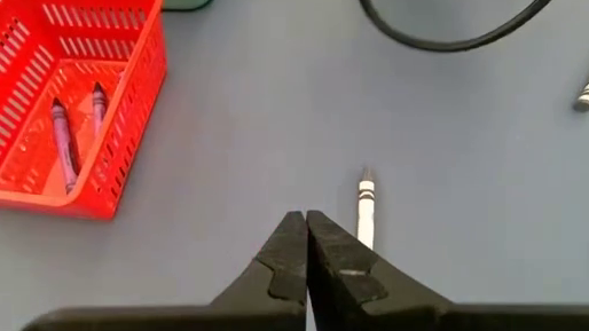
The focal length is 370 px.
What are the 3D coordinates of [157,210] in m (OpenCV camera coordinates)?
(-0.083, 0.027, 0.218)

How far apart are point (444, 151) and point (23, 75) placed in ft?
0.926

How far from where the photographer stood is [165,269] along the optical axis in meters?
0.200

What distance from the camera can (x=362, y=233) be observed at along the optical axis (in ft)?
0.667

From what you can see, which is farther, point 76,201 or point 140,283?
point 140,283

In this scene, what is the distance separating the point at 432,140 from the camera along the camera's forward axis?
241mm

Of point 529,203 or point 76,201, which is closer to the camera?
point 76,201

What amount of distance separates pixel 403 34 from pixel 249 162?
0.511 feet

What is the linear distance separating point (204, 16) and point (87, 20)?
91 millimetres

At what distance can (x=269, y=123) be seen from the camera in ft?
0.815

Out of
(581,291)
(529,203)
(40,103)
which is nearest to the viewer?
(581,291)

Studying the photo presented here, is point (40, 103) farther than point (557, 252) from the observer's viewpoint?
Yes

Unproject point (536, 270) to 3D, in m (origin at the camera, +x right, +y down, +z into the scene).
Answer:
(0.125, 0.055, 0.200)

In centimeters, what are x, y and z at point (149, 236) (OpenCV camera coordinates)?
(-8.4, 4.1, 21.0)

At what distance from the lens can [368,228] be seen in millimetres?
204

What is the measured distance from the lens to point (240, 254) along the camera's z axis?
0.670 ft

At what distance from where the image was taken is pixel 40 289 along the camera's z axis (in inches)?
7.64

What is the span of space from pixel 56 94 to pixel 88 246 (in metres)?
0.121

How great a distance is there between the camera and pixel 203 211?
217 mm

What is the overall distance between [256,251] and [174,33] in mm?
191

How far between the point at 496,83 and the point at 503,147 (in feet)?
0.172

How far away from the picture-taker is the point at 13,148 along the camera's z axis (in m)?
0.231

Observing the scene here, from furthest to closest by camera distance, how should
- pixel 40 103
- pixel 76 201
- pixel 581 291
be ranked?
pixel 40 103
pixel 581 291
pixel 76 201
